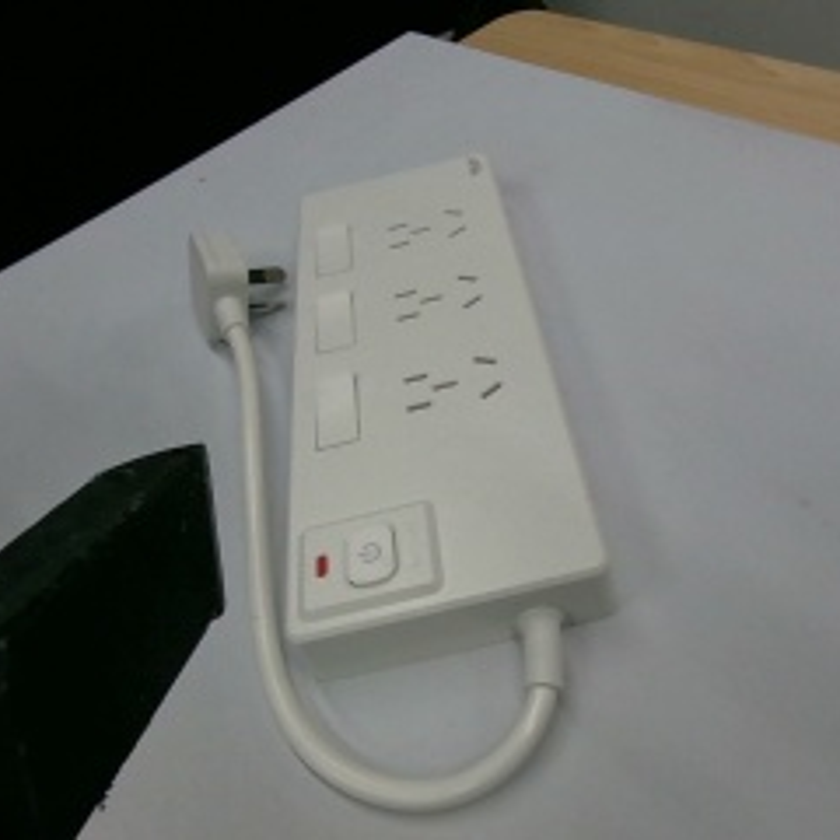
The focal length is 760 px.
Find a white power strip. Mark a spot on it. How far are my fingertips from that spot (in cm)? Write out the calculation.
Where the fingertips would meet: pixel (558, 478), depth ~ 11.2 cm
White power strip: pixel (446, 540), depth ~ 20.3 cm
Forward = object depth - fingertip depth = 20.3 - 11.2 = 9.1 cm
Right of the fingertips ~ -2.3 cm
Down from the fingertips ~ 2.3 cm
Straight-line distance = sqrt(forward**2 + right**2 + down**2) = sqrt(9.1**2 + (-2.3)**2 + 2.3**2) = 9.7 cm
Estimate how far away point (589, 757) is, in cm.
18.4
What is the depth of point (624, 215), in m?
0.324
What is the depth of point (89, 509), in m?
0.078
